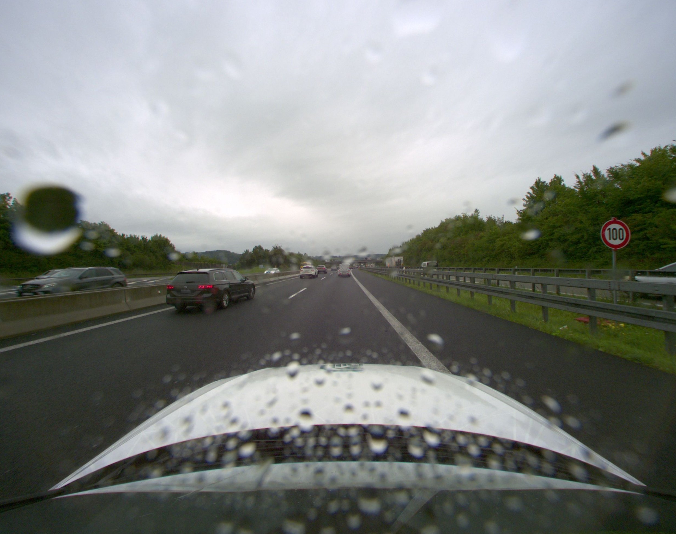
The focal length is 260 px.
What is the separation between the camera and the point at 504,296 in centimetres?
811

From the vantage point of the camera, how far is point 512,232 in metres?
38.2

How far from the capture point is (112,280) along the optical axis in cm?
1627

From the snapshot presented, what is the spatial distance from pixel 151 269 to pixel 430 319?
8031cm

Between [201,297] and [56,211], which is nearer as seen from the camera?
[201,297]

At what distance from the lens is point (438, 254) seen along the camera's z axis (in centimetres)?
6236

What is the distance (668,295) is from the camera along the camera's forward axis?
173 inches

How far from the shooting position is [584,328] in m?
6.01

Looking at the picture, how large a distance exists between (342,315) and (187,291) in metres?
4.78

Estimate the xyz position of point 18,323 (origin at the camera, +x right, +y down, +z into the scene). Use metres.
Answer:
(-7.43, 1.29, 6.17)

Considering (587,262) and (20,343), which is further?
(587,262)

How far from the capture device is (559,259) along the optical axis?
27722 mm

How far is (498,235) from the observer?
40.1 meters

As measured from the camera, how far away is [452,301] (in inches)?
420

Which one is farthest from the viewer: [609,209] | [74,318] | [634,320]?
[609,209]

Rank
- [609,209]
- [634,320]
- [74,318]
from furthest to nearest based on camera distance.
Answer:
[609,209] > [74,318] > [634,320]

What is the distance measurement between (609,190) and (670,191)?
338 cm

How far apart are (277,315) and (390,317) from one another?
11.4 ft

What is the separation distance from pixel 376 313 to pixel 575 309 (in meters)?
4.64

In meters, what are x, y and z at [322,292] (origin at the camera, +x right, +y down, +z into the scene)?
(-0.90, 1.44, 15.21)

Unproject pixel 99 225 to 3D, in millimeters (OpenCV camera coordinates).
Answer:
(-49725, -8579, 55014)

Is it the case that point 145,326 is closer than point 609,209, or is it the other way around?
point 145,326

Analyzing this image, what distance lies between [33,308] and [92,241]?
192ft
